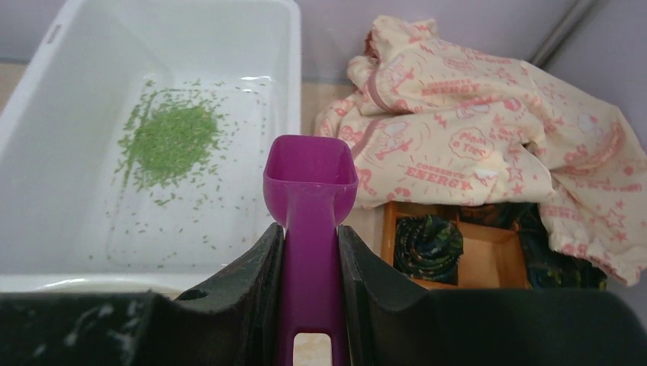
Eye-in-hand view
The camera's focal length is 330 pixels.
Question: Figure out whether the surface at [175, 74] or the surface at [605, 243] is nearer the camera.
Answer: The surface at [605, 243].

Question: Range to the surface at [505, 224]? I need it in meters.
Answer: 0.430 metres.

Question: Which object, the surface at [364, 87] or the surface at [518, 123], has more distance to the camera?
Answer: The surface at [364, 87].

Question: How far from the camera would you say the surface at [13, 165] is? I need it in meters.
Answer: 0.340 metres.

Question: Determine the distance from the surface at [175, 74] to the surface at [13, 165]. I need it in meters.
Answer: 0.302 metres.

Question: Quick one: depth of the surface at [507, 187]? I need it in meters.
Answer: 0.358 metres.

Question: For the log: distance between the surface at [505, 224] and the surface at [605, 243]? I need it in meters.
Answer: 0.104 metres.

